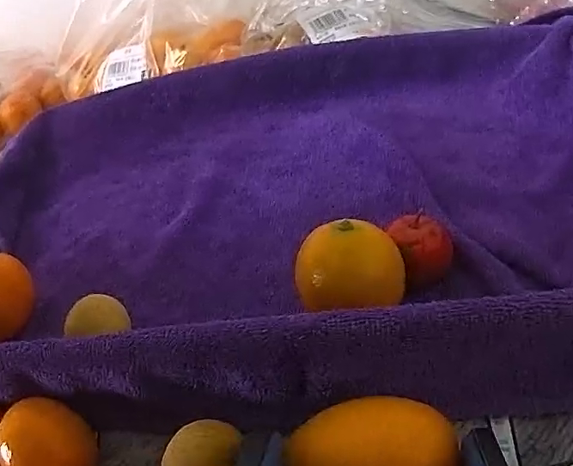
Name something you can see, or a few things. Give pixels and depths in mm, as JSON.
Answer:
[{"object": "purple-towel tray", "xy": [448, 358], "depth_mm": 120}, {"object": "large yellow-orange citrus", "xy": [374, 458], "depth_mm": 101}]

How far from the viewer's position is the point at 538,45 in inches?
9.67

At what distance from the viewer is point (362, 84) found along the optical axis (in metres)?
0.28

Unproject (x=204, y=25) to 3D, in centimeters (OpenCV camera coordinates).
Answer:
(-6.2, -14.9, 35.9)

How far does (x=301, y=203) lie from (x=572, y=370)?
131 mm

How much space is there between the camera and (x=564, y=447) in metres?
0.11

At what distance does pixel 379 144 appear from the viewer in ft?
0.76

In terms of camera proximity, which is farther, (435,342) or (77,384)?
(77,384)

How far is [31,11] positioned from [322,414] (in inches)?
19.72

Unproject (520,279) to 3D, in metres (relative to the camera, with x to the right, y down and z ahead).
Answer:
(0.074, 0.014, 0.157)

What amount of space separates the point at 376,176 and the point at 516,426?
12.5 cm

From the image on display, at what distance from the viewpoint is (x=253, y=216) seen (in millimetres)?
219

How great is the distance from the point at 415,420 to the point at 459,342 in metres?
0.02

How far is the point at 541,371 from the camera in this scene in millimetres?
116

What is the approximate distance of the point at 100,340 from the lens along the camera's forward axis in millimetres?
138

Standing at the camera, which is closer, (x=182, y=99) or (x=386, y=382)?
(x=386, y=382)

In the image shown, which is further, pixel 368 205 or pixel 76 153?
pixel 76 153

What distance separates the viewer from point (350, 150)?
0.792 feet
